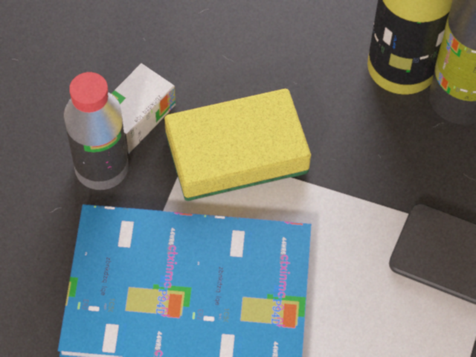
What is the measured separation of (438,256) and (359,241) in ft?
0.224

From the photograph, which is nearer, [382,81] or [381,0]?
[381,0]

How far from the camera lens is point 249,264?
1081 millimetres

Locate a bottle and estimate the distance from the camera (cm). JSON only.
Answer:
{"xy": [96, 133], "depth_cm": 105.2}

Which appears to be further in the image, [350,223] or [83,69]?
[83,69]

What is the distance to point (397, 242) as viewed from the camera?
1.098m

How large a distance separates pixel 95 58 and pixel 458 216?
1.194 ft

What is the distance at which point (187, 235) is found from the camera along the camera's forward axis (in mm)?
1094

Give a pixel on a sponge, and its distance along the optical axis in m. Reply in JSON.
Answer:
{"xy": [237, 144], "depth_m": 1.118}

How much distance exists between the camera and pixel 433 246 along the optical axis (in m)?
1.096

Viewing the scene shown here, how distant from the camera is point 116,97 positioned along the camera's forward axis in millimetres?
1139

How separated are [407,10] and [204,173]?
0.220 metres

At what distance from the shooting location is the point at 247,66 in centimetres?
119.6

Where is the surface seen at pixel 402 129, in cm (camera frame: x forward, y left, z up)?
(116.4, -14.9, 4.4)

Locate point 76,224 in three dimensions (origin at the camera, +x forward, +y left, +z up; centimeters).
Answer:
(111.4, 13.9, -4.0)

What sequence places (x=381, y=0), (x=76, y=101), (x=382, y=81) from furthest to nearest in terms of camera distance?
(x=382, y=81) > (x=381, y=0) > (x=76, y=101)

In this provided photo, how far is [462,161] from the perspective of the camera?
1.149 m

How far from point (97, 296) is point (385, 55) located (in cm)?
33.2

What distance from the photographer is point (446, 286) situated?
1.078m
